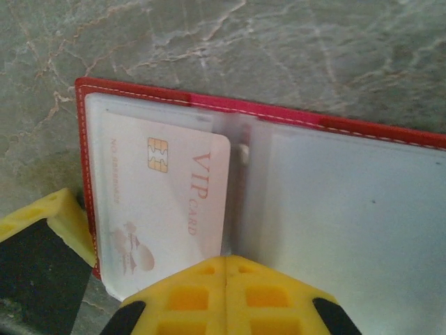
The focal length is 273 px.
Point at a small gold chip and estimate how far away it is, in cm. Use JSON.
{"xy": [157, 154], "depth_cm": 10.0}
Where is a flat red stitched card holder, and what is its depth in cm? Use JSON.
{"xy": [293, 117], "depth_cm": 7.8}
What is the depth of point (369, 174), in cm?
7.2
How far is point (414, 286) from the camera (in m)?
0.074
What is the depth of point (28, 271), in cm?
10.1
